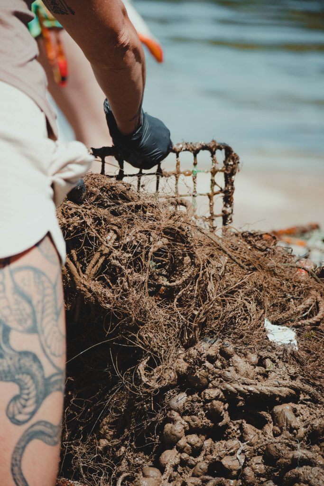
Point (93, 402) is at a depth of 4.0 feet.
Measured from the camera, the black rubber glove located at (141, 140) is 4.4 feet away.
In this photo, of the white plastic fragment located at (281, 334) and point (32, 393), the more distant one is the white plastic fragment located at (281, 334).
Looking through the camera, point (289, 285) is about 4.5 feet away.
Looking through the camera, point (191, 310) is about 4.0 feet away.
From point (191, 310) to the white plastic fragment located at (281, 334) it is 0.5 feet.
